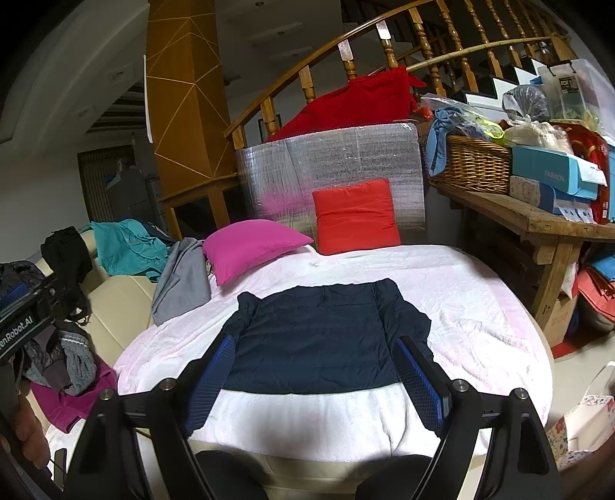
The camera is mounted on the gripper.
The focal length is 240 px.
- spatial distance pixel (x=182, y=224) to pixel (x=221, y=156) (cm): 47.2
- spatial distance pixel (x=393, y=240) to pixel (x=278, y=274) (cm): 56.3
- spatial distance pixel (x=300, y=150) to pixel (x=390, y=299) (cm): 96.9
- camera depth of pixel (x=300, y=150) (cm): 115.2
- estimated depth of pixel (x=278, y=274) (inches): 35.9
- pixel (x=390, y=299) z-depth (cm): 54.9
